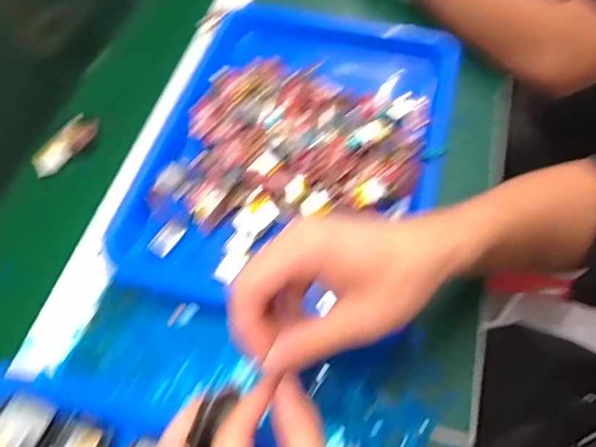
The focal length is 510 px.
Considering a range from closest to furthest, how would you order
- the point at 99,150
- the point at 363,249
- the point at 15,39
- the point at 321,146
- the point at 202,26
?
the point at 363,249, the point at 321,146, the point at 99,150, the point at 202,26, the point at 15,39

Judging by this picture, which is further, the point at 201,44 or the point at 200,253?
the point at 201,44

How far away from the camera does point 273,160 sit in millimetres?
430

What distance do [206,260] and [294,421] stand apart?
0.592 ft

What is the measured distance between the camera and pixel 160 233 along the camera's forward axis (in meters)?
0.423

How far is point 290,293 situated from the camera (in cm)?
26.2

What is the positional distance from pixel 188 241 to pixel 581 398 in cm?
39.8

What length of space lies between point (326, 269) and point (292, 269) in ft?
0.057

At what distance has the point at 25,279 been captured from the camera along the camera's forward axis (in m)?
0.489

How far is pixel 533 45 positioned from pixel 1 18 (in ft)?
3.259

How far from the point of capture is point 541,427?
0.477 metres

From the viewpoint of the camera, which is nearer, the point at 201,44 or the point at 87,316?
the point at 87,316

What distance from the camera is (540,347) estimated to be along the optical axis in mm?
529

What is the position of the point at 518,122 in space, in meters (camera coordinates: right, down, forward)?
(0.299, -0.138, 0.682)

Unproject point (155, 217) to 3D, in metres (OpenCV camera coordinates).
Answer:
(-0.120, -0.005, 0.429)

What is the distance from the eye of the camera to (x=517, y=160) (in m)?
0.722

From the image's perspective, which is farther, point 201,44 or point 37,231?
point 201,44

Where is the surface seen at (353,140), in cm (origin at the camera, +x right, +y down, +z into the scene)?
(5.1, -7.6, 45.8)

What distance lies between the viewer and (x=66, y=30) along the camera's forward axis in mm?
1081

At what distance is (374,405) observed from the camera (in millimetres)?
364

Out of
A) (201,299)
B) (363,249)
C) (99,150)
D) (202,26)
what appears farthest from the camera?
(202,26)

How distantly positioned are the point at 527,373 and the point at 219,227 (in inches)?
13.56

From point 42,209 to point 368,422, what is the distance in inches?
14.03
